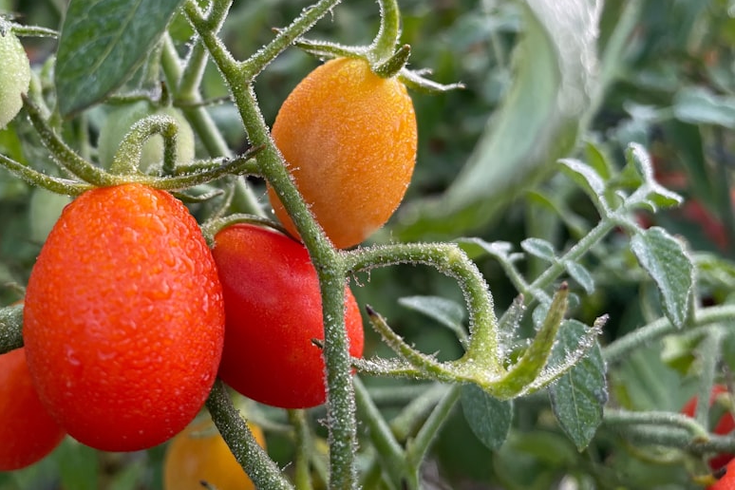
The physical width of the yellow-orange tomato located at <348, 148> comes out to 0.8 inches.
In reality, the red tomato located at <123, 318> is 1.1 inches wide.
